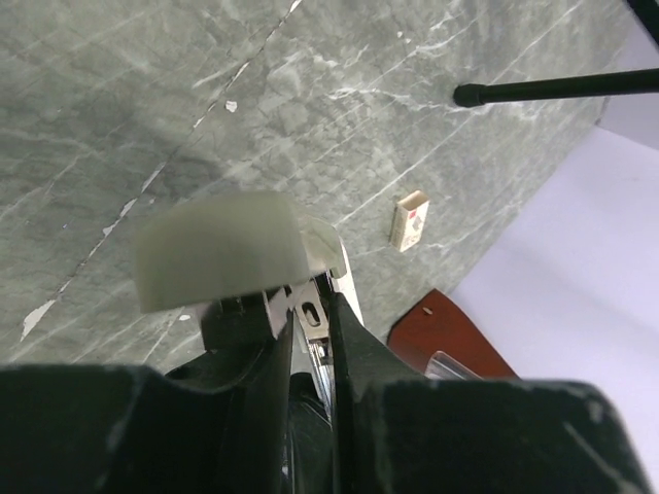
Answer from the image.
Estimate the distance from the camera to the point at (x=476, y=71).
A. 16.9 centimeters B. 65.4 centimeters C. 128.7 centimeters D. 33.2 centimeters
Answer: D. 33.2 centimeters
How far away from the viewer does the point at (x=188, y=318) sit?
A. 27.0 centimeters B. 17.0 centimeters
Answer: A. 27.0 centimeters
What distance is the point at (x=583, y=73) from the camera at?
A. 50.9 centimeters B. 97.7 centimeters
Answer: A. 50.9 centimeters
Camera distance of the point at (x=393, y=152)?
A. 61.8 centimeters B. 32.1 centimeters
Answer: B. 32.1 centimeters
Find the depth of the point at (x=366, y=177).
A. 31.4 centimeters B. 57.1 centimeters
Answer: A. 31.4 centimeters
